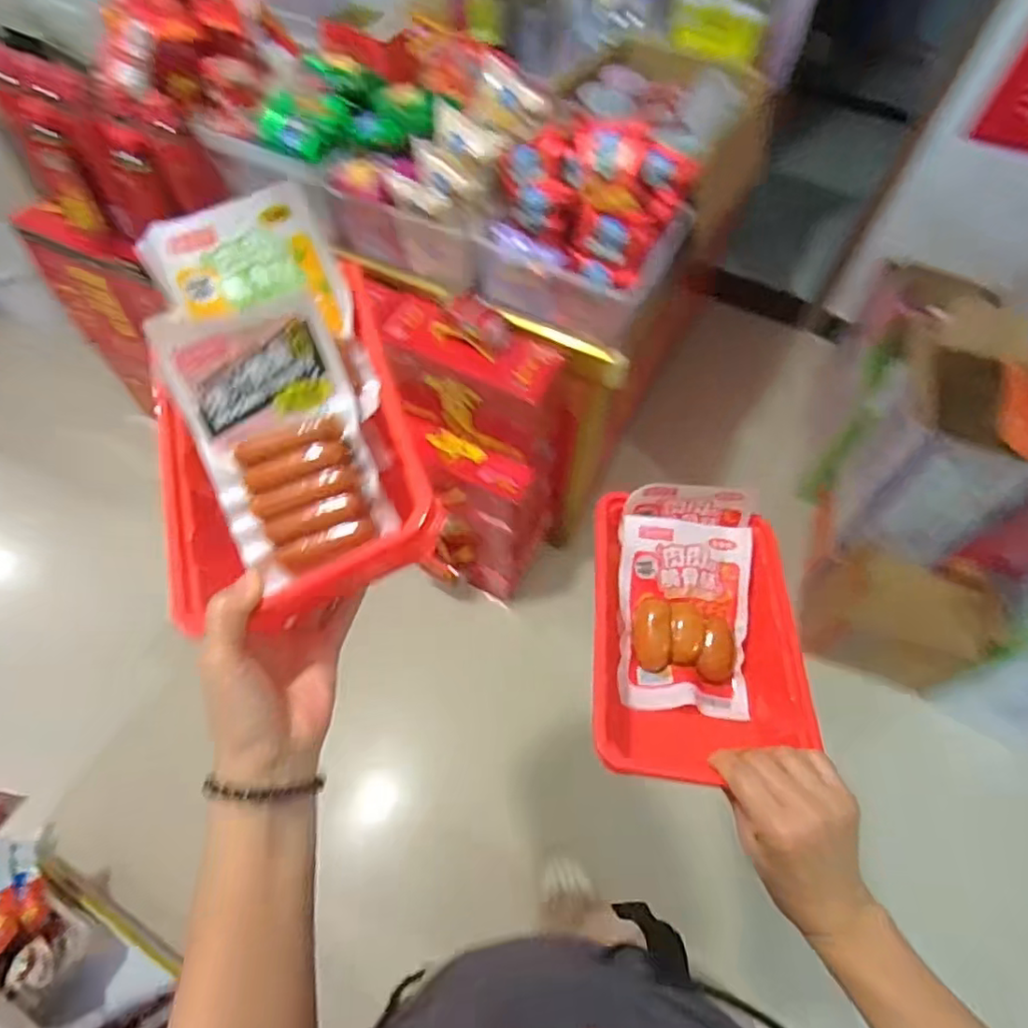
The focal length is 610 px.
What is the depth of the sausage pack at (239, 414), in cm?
35.8
